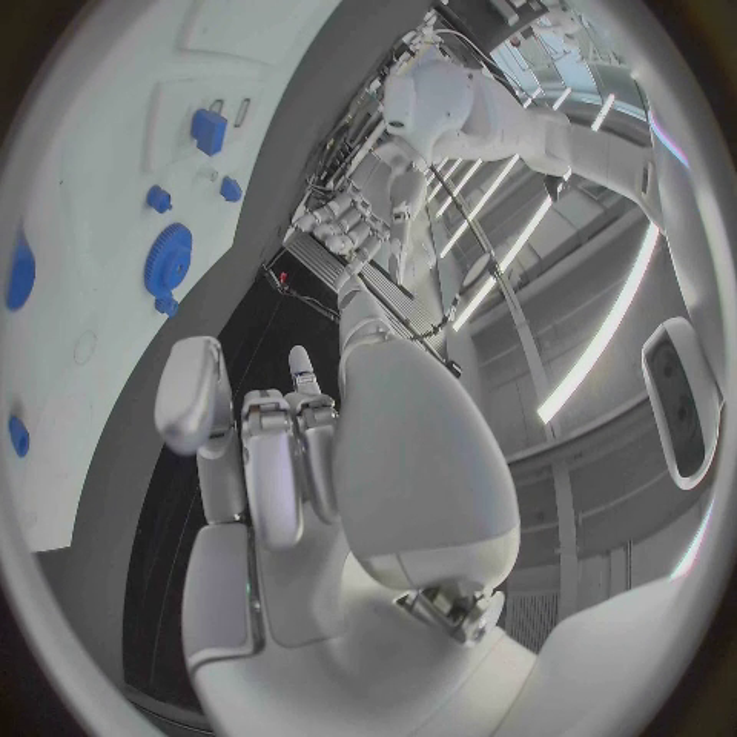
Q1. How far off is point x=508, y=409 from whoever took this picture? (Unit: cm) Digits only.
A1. 248.1

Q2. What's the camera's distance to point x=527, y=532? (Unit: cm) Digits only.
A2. 155.4

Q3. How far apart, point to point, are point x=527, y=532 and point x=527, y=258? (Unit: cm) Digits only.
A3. 357.8

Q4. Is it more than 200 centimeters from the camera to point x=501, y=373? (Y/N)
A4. Y

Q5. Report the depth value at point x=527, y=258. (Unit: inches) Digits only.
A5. 114.8

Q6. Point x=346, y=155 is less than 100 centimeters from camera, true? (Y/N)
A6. Y

